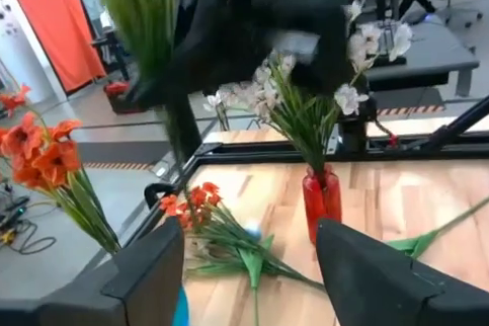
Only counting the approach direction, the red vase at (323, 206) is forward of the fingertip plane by 13 inches.
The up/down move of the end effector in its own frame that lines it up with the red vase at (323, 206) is 6 inches down.
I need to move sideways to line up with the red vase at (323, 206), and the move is 5 inches right.
